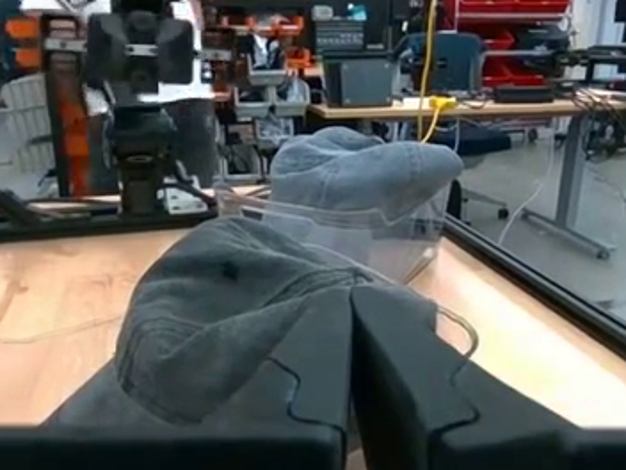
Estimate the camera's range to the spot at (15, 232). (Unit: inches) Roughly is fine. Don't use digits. twenty-eight inches
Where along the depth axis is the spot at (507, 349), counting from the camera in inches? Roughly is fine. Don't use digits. eighteen inches
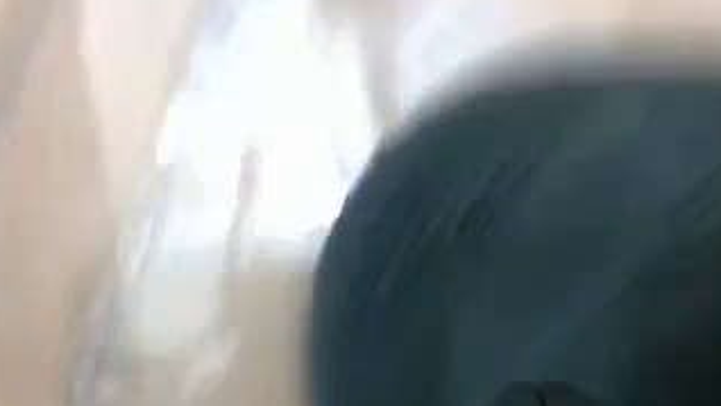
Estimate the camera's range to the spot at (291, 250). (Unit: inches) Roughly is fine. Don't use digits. seven inches
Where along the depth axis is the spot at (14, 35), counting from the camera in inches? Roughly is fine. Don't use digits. seven inches
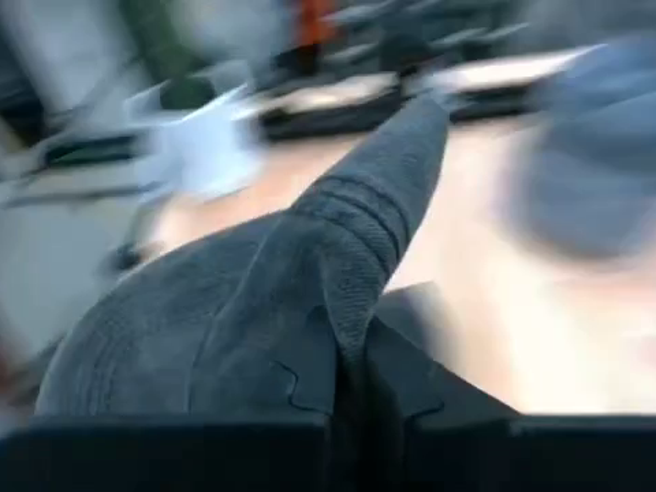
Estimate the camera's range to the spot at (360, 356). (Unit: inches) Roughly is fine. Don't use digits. three inches
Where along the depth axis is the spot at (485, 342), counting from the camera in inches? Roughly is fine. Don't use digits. sixteen inches
